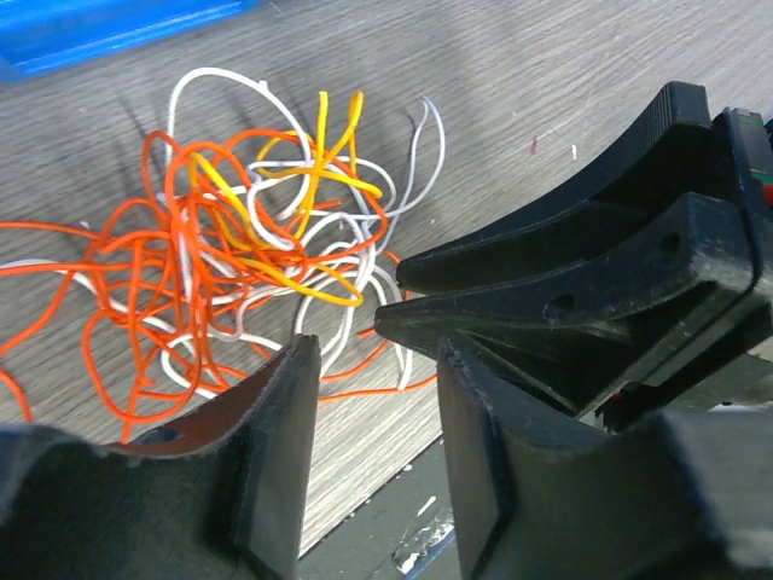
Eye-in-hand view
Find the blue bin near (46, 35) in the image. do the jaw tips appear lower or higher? lower
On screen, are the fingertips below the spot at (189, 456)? no
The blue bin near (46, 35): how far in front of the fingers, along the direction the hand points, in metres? 0.036
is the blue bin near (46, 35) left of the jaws yes
